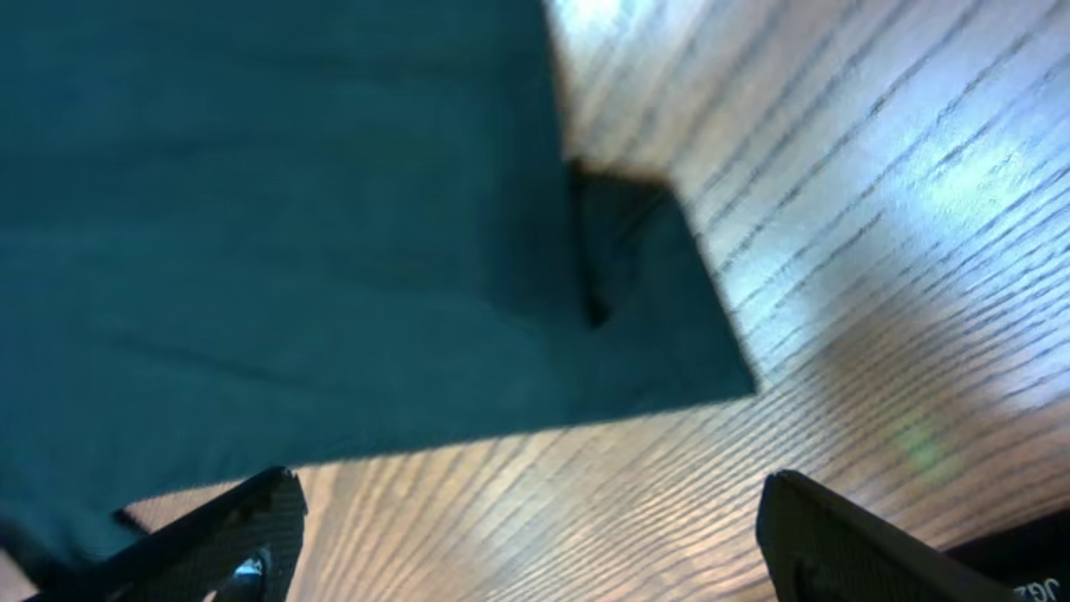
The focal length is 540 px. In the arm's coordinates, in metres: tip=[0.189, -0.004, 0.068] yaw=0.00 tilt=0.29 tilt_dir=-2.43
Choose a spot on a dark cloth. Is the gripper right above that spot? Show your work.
Dark cloth: pixel (318, 281)
Going straight down, the gripper lands at: (593, 259)
Gap right in the image ≈ -0.097 m
Gap up in the image ≈ -0.023 m
Image right, in the arm's axes = (cos(yaw), sin(yaw)) = (cos(0.00), sin(0.00)) = (1.000, 0.000)
Image up, in the arm's axes = (-sin(yaw), cos(yaw)) = (0.000, 1.000)
Move = gap right * image right + gap up * image up = -0.097 * (1.000, 0.000) + (-0.023) * (0.000, 1.000) = (-0.097, -0.023) m
Goal = tip + move = (0.189, -0.004) + (-0.097, -0.023) = (0.092, -0.027) m
Length of the move = sqrt((-0.097)^2 + (-0.023)^2) = 0.100 m
Lined up (within 0.02 m)? 0.100 >= 0.02, so no
